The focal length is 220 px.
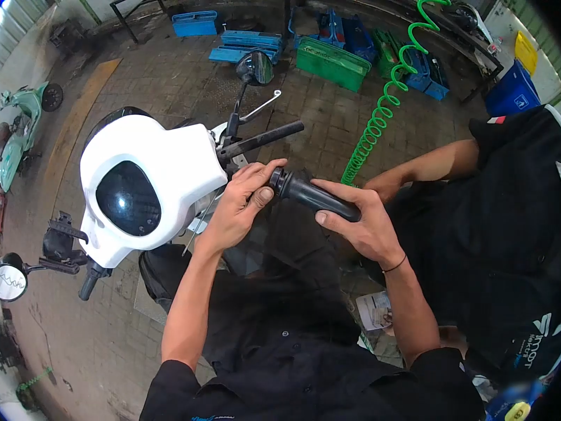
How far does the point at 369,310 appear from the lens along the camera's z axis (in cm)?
64.6

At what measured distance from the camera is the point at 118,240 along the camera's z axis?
1.005ft

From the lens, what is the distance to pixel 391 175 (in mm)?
442

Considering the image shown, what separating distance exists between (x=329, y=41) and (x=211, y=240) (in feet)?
5.818

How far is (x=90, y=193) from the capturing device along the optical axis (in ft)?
0.865

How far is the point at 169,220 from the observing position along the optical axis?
1.077 feet

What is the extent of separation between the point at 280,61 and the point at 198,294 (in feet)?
6.299

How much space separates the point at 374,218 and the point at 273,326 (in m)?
0.306

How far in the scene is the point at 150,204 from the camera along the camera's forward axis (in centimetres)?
31.0

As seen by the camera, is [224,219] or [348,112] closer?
[224,219]

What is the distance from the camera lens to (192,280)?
1.005ft

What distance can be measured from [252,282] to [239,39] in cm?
188.7

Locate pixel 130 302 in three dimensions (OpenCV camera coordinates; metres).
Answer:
(-1.122, 0.709, 1.237)

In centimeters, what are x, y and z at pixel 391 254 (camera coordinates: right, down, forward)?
(15.2, 6.0, 26.5)

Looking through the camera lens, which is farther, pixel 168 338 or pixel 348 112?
pixel 348 112

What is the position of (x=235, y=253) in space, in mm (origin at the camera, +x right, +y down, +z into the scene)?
(-215, 208, 1010)

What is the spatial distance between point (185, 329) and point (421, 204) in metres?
0.562

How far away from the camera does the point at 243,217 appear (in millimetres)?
292

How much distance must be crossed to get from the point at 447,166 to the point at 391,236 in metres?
0.279

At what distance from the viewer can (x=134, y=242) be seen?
321 millimetres
